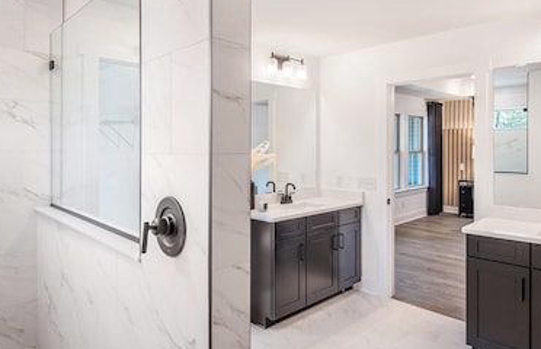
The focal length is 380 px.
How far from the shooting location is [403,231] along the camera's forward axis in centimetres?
660

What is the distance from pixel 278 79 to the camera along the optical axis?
157 inches

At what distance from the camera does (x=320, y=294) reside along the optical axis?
3.62m

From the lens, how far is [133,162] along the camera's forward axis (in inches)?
62.6

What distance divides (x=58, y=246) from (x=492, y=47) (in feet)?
11.3

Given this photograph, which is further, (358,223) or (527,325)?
(358,223)

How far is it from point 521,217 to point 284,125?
232cm

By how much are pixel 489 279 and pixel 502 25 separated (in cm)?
201

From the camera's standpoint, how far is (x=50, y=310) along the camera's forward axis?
90.5 inches

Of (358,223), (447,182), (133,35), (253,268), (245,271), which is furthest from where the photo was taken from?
(447,182)

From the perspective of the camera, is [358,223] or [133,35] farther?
[358,223]

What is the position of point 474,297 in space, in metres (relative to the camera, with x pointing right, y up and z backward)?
(1.45, -0.87, -2.69)

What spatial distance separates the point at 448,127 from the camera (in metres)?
8.01

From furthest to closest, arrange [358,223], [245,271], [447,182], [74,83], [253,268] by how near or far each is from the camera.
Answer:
[447,182]
[358,223]
[253,268]
[74,83]
[245,271]

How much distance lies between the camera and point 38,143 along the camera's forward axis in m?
2.52

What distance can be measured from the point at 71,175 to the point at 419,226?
20.4 feet

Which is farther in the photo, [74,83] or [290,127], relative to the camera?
[290,127]

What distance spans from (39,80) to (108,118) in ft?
3.10

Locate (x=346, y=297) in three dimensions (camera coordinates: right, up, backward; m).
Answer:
(0.78, -1.24, -3.87)

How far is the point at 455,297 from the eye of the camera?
12.4ft

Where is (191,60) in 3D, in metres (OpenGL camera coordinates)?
(-0.23, 0.33, -1.11)

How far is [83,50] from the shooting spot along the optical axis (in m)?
2.22

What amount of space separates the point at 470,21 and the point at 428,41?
458 millimetres
